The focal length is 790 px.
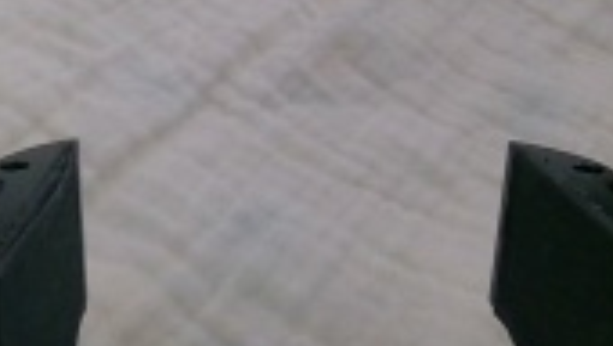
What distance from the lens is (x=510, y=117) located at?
0.202 m

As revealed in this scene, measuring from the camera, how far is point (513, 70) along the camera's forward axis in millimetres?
214

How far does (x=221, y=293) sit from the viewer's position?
0.154 metres

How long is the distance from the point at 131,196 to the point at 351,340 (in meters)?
0.054

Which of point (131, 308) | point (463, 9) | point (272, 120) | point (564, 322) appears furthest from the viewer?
point (463, 9)

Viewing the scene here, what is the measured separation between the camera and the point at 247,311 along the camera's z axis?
152 mm

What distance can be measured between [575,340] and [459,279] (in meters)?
0.078

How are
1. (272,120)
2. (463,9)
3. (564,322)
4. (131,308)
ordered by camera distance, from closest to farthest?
(564,322) < (131,308) < (272,120) < (463,9)

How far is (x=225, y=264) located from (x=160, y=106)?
46 mm

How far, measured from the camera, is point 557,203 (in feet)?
0.310

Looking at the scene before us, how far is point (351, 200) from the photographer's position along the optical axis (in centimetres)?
17.5

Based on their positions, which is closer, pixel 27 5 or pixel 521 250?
pixel 521 250

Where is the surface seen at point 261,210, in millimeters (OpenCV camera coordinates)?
(-10, 8, 168)

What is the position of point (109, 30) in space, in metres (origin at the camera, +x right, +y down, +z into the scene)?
(-0.050, -0.036, 0.195)

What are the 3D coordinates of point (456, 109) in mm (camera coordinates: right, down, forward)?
(37, -16, 200)

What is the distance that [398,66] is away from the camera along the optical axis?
0.206 m

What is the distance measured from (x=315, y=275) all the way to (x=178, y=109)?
5.3 cm

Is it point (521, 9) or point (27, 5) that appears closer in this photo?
point (27, 5)

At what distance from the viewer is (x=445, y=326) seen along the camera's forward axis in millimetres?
159

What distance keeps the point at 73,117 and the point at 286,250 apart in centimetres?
5.8

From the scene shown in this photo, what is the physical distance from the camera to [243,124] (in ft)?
0.601

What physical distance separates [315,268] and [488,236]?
4.1 cm

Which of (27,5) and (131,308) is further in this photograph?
(27,5)
